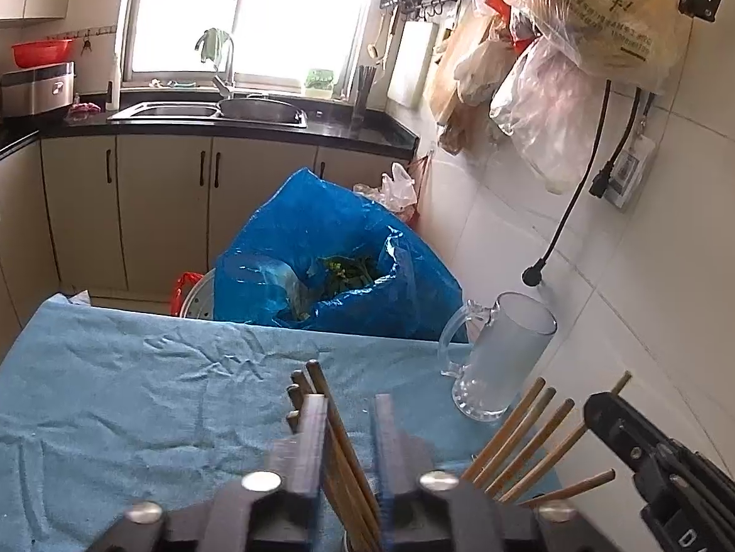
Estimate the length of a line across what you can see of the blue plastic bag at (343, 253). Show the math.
True span ≈ 40.3 cm
Opposite edges: (233, 242), (442, 263)
Span in pixels = √((442 − 233)² + (263 − 242)²) = 210 px
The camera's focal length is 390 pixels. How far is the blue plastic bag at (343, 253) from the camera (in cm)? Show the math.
Distance = focal length × true span / span in pixels = 390 × 40.3 / 210 = 74.8 cm
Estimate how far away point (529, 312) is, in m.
0.426
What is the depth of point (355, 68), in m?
1.563
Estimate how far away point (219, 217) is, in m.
1.356
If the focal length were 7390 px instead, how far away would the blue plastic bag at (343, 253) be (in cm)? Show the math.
Distance = focal length × true span / span in pixels = 7390 × 40.3 / 210 = 1418.2 cm
